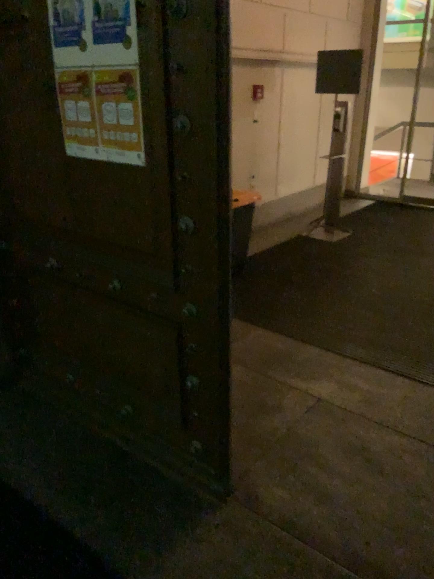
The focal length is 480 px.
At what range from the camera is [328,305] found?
11.6ft

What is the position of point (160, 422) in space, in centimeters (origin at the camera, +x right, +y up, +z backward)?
(-23, -58, -200)

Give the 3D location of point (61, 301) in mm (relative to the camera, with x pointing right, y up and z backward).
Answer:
(-717, -82, -2242)

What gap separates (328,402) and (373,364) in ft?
1.64

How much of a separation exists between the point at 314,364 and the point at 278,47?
3577mm

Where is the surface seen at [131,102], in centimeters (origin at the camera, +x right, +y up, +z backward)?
(-27, 58, -156)

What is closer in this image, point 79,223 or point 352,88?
point 79,223

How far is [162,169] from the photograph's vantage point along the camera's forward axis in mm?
1590

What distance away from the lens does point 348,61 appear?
484cm

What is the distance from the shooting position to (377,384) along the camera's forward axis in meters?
2.59

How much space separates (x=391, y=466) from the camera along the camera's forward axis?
2.04m

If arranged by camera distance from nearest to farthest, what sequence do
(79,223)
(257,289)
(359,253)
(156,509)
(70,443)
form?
(156,509) → (79,223) → (70,443) → (257,289) → (359,253)

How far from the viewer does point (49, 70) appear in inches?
69.8

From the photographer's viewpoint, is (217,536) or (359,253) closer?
(217,536)

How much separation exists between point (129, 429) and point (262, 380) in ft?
2.69

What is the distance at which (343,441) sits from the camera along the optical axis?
85.6 inches

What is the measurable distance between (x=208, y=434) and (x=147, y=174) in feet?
3.16

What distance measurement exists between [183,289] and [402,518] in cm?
117

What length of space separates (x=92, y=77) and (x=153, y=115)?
28 centimetres

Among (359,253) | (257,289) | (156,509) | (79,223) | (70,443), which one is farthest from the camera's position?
(359,253)

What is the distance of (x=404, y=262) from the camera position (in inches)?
174

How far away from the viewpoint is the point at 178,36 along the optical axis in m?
1.37

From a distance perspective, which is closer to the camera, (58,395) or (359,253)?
(58,395)
